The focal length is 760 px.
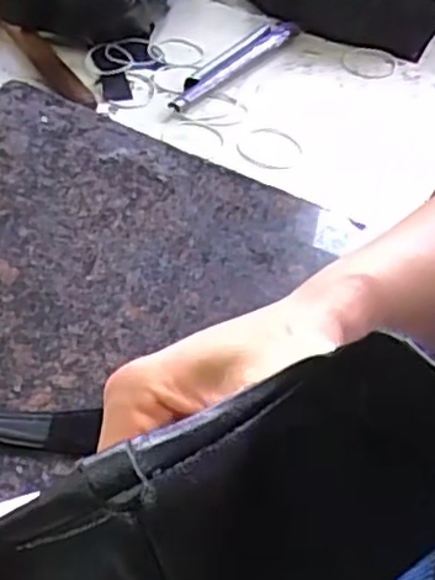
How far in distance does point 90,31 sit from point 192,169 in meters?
0.21

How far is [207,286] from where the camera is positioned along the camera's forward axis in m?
0.51

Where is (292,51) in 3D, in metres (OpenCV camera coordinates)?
(0.075, -0.241, 0.769)

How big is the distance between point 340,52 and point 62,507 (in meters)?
0.69

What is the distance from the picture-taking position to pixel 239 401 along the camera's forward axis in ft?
0.60

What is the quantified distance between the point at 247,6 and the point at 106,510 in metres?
0.77

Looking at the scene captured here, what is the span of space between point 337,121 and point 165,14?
8.41 inches

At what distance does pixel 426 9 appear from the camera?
78.1 cm

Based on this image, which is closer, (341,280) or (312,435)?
(312,435)

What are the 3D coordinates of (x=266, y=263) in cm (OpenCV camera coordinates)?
(3.4, -1.9, 53.1)

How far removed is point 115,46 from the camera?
73.1cm

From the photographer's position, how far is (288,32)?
0.79 m

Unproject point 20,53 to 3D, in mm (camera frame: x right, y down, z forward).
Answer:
(-185, -222, 702)

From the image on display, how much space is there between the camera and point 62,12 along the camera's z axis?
2.265 ft

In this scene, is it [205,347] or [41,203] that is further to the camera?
[41,203]

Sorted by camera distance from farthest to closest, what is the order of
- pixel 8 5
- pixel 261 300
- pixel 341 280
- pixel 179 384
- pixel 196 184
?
pixel 8 5 → pixel 196 184 → pixel 261 300 → pixel 341 280 → pixel 179 384

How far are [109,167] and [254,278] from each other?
15.5cm

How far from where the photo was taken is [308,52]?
0.78 meters

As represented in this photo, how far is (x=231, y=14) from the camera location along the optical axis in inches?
32.26

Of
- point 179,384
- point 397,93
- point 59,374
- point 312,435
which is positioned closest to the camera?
point 312,435

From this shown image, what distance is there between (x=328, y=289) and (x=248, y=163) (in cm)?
33.7

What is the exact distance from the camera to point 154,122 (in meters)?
0.68

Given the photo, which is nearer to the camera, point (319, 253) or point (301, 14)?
point (319, 253)
